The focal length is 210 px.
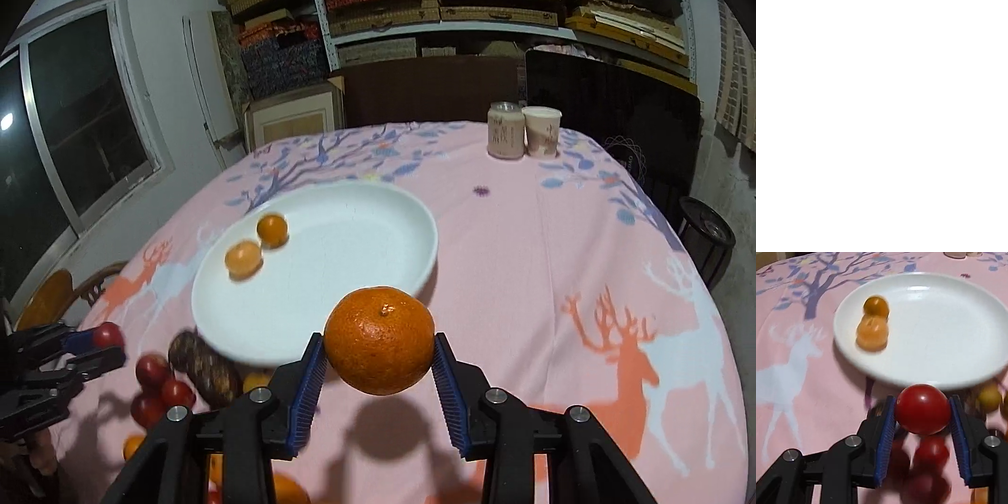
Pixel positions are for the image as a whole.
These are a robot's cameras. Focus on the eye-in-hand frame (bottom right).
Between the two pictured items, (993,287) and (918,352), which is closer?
(918,352)

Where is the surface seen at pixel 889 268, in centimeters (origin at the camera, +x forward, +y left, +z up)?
(45.7, -1.0, 26.3)

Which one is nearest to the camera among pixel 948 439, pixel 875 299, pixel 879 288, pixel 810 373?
pixel 948 439

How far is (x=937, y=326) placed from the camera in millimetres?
295

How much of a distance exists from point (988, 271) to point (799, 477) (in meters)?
0.577

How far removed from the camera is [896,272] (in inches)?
17.28

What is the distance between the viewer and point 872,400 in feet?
0.761

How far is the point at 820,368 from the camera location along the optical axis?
0.265 metres

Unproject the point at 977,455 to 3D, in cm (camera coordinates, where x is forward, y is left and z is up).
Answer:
(6.8, -3.4, -3.0)

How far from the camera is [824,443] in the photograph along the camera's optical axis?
201 millimetres

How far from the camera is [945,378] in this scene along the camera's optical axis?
0.233 metres

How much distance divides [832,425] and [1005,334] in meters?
0.252

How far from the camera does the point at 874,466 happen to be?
0.233 ft

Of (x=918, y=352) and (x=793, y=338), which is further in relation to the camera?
(x=793, y=338)

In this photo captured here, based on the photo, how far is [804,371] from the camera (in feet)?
0.856

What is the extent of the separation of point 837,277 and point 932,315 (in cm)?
25.5

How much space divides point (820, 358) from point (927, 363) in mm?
141
